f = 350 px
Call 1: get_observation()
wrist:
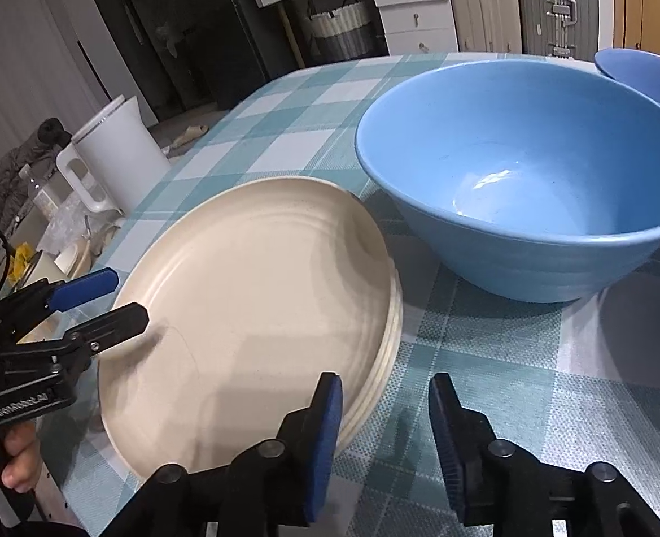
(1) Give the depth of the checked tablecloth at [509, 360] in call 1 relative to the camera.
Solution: 0.155 meters
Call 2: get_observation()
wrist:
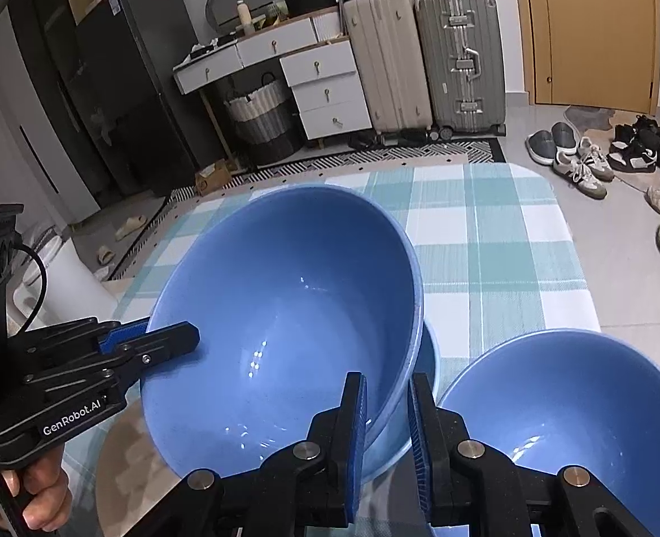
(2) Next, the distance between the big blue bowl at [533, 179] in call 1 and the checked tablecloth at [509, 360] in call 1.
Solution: 0.133 meters
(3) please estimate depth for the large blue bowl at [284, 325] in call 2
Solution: 0.251 meters
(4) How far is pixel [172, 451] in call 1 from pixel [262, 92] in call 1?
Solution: 0.616 meters
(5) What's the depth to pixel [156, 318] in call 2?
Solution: 0.213 meters
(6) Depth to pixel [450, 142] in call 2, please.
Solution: 1.601 meters
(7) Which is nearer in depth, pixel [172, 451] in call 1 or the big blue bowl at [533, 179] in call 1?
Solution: pixel [172, 451] in call 1
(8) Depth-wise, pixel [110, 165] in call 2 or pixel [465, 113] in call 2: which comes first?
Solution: pixel [465, 113] in call 2
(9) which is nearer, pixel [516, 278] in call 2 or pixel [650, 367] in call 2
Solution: pixel [650, 367] in call 2
